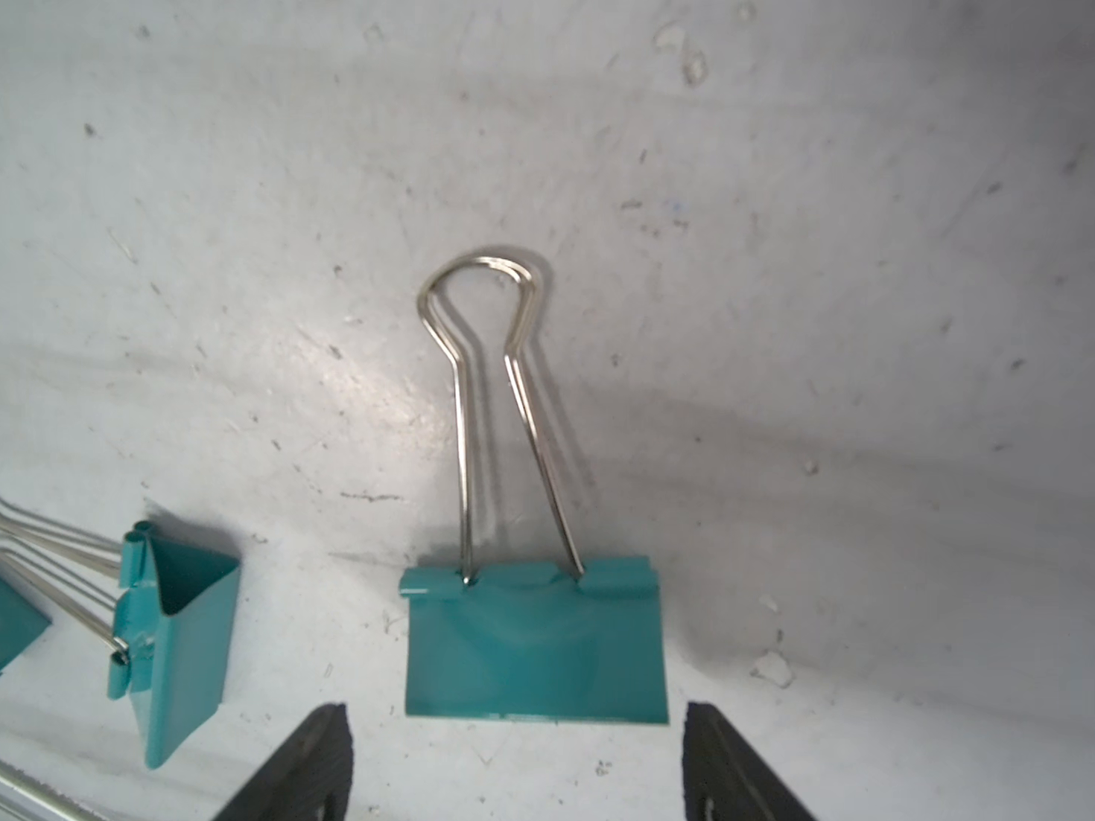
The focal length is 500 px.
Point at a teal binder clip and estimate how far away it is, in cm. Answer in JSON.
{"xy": [536, 640], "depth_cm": 9.7}
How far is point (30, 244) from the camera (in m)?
0.10
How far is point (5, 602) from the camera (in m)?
0.13
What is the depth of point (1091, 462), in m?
0.08
